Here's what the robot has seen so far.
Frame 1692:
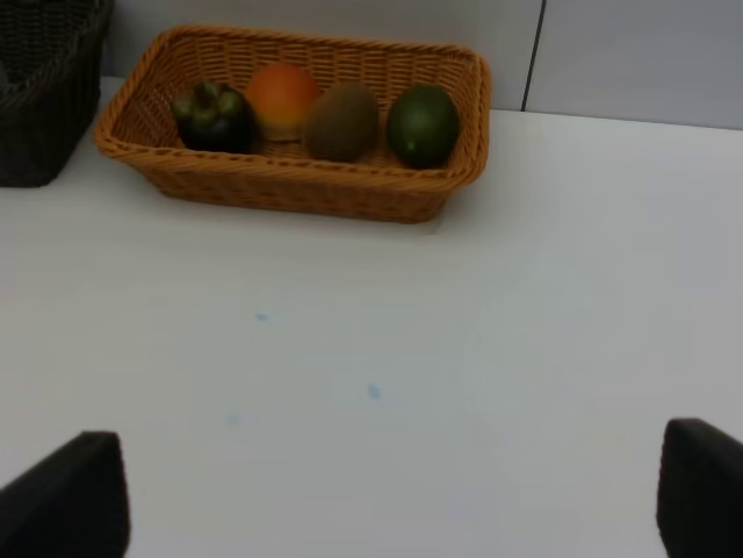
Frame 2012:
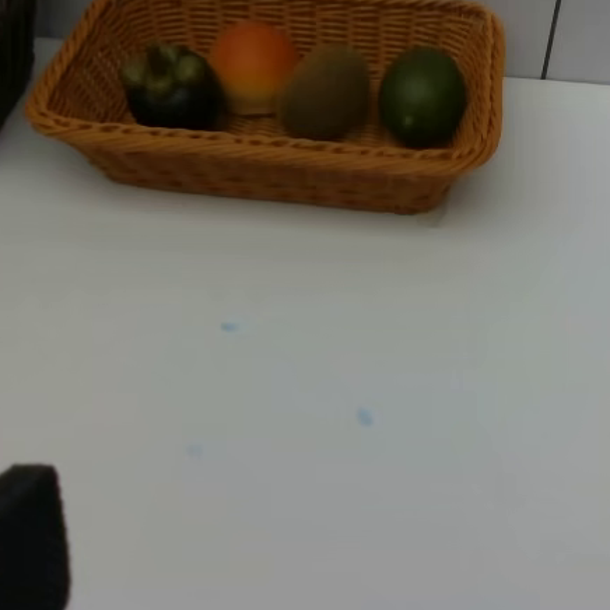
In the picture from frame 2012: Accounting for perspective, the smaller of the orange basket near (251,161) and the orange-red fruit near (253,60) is the orange-red fruit.
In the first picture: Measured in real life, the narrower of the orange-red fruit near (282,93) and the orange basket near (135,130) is the orange-red fruit.
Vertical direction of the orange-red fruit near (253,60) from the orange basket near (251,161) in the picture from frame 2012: up
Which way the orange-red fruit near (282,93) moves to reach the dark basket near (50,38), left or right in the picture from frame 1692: left.
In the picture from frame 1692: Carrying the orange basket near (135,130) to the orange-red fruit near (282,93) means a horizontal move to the right in the frame.
